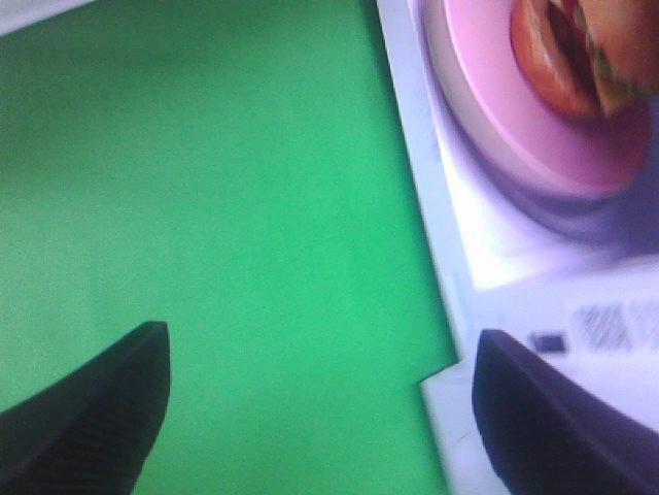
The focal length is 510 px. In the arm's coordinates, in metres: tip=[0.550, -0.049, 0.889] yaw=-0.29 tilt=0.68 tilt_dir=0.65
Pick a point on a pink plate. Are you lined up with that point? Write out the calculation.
Pink plate: pixel (497, 116)
Going straight down, the gripper lands at: (191, 337)
Gap right in the image ≈ 0.154 m
Gap up in the image ≈ 0.122 m
Image right, in the arm's axes = (cos(yaw), sin(yaw)) = (cos(-0.29), sin(-0.29)) = (0.958, -0.286)
Image up, in the arm's axes = (-sin(yaw), cos(yaw)) = (0.286, 0.958)
Move = gap right × image right + gap up × image up = 0.154 × (0.958, -0.286) + 0.122 × (0.286, 0.958) = (0.182, 0.073) m
New position = tip + move = (0.550, -0.049) + (0.182, 0.073) = (0.732, 0.024) m
Length of the move = √(0.182² + 0.073²) = 0.196 m
Lined up (within 0.02 m)? 0.196 ≥ 0.02, so no
